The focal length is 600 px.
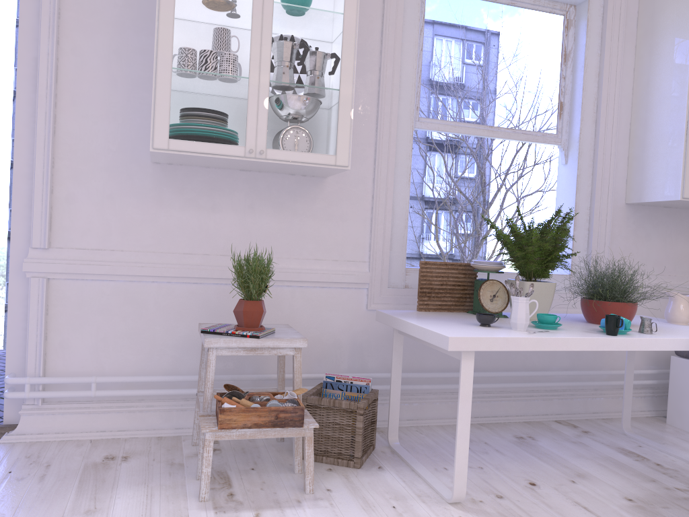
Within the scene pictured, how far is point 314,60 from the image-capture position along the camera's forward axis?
249cm

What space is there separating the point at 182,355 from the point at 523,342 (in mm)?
1544

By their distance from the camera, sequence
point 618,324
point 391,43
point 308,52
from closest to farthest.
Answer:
point 618,324
point 308,52
point 391,43

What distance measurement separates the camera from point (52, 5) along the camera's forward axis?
2534mm

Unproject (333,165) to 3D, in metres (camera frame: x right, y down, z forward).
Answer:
(-0.05, -0.40, 2.55)

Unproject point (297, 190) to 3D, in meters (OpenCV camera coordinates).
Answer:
(-0.23, -0.33, 2.90)

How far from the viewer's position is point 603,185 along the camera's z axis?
3.41 m

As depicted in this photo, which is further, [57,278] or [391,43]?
[391,43]

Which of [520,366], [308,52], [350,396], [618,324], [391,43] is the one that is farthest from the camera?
[520,366]

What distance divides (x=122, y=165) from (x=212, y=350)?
0.99 metres

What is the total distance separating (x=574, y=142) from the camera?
11.3ft

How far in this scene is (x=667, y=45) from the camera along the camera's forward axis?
3223 millimetres

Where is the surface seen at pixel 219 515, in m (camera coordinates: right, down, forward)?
(-0.41, 0.85, 1.97)

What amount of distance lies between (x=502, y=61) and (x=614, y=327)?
1748 mm

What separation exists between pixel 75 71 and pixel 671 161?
2.97 metres

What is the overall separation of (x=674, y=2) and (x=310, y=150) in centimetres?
222

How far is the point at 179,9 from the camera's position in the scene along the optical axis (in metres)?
2.33

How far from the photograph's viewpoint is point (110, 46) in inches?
104

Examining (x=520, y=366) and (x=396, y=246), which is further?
(x=520, y=366)

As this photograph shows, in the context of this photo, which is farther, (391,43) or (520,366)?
(520,366)

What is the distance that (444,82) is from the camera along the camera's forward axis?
3.26 m

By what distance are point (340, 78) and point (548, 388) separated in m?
2.07

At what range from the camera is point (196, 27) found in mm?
2354
